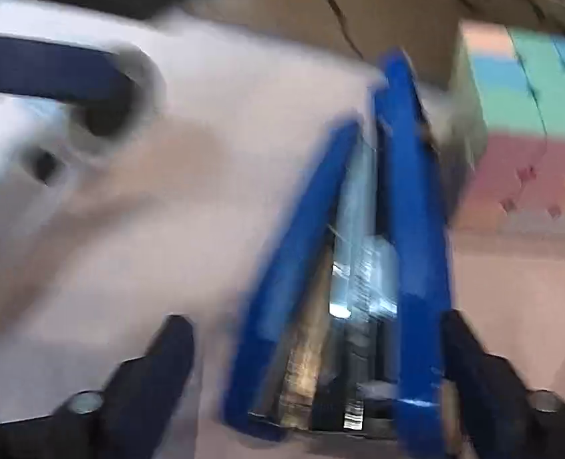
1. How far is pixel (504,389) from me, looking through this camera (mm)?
That's 75 millimeters.
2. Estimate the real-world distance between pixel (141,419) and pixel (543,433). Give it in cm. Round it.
approx 8 centimeters
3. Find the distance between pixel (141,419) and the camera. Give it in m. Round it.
Somewhere near 0.08 meters.
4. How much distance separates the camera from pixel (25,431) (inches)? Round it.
I'd say 3 inches.
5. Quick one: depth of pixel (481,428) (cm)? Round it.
It's roughly 7 centimeters from the lens.
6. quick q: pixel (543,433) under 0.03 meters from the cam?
no
